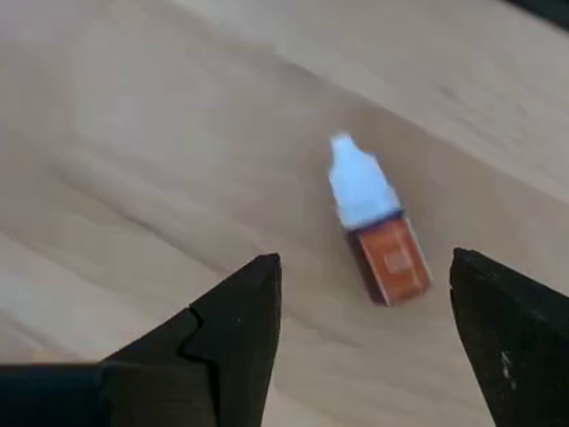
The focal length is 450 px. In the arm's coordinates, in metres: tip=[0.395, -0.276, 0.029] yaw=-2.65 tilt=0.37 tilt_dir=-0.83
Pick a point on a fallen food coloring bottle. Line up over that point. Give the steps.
Fallen food coloring bottle: at (372, 224)
Where the gripper would land: (363, 254)
Error right in the image ≈ 0.002 m
Error up in the image ≈ 0.008 m
Image right, in the arm's axes = (cos(yaw), sin(yaw)) = (cos(-2.65), sin(-2.65)) = (-0.882, -0.472)
Image up, in the arm's axes = (-sin(yaw), cos(yaw)) = (0.472, -0.882)
Move = error right × image right + error up × image up = 0.002 × (-0.882, -0.472) + 0.008 × (0.472, -0.882) = (0.002, -0.008) m
New position = tip + move = (0.395, -0.276) + (0.002, -0.008) = (0.397, -0.284) m
Distance to move = √(0.002² + (-0.008)²) = 0.008 m
Lined up before the move (within 0.02 m)? 0.008 < 0.02, so yes
